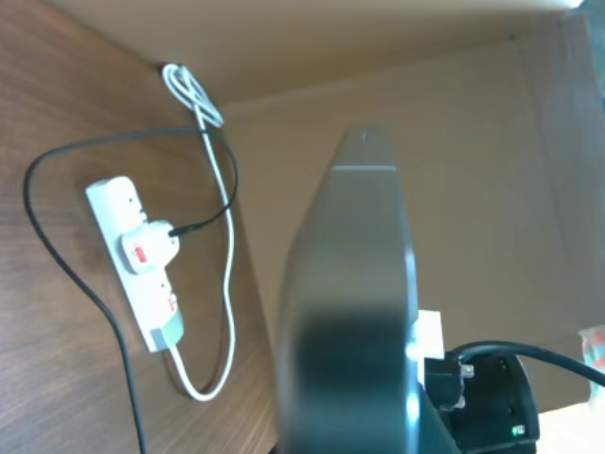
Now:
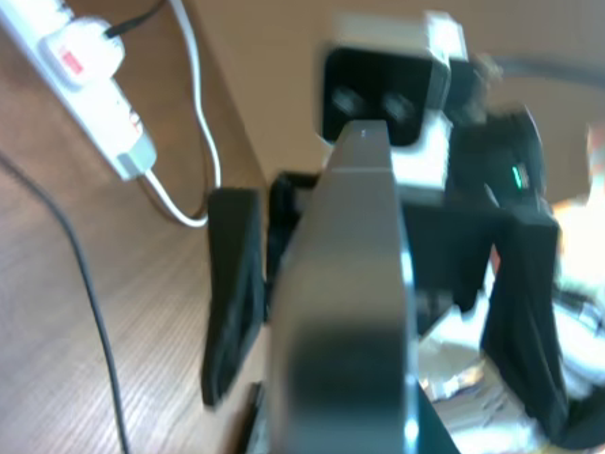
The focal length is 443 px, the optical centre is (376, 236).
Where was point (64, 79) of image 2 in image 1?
[128, 267]
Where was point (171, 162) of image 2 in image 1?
[194, 336]
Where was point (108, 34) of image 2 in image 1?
[170, 234]
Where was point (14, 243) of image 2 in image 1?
[46, 410]
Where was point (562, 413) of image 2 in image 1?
moved
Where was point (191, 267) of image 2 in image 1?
[189, 443]
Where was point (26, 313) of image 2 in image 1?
out of view
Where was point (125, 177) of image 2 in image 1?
[153, 349]
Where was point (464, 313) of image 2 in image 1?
out of view
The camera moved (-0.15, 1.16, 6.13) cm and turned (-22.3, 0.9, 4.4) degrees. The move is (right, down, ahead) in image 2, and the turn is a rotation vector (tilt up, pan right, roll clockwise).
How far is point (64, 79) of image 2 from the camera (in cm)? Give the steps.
Match in image 1: (128, 267)
Lens distortion: small
Corrected for the turn = (128, 267) rotated by (22.3, -0.9, -4.4) degrees = (104, 110)
Disparity in x = 104 - 64 = 40 px
Pixels from centre = 104 - 376 = -272 px
Depth = (focal length × move right - pixels from centre × move ahead) / disparity = (443 × (-0.15) - (-272) × 6.13) / 40 = (-66.45 - (-1667.36)) / 40 = 1600.91 / 40 = 40.0 cm
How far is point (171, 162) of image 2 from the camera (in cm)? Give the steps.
Match in image 1: (194, 336)
Lens distortion: small
Corrected for the turn = (194, 336) rotated by (22.3, -0.9, -4.4) degrees = (190, 175)
Disparity in x = 190 - 171 = 19 px
Pixels from centre = 190 - 376 = -186 px
Depth = (focal length × move right - pixels from centre × move ahead) / disparity = (443 × (-0.15) - (-186) × 6.13) / 19 = (-66.45 - (-1140.18)) / 19 = 1073.73 / 19 = 56.5 cm
